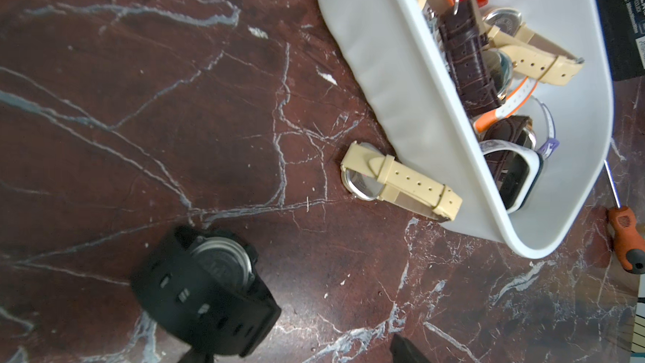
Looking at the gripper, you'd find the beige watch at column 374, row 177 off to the right in this shot.
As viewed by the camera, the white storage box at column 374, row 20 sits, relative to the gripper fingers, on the right.
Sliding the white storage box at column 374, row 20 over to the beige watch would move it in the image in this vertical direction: down.
